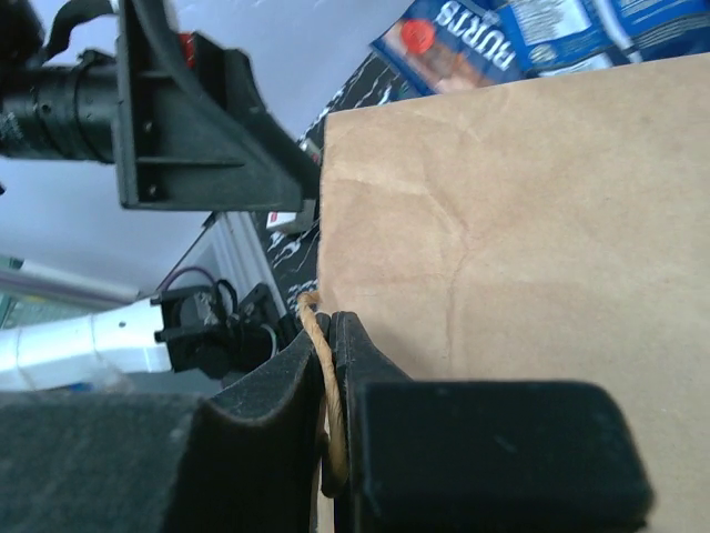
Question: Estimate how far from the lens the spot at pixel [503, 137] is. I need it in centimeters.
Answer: 18.5 centimeters

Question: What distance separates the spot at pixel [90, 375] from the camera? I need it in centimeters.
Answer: 42.7 centimeters

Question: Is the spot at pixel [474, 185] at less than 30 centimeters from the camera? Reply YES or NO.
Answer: YES

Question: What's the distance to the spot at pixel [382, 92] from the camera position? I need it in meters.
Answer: 0.567 meters

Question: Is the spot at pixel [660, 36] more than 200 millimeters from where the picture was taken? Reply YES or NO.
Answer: YES

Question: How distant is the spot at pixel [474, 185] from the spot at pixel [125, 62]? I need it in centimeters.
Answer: 16.2 centimeters

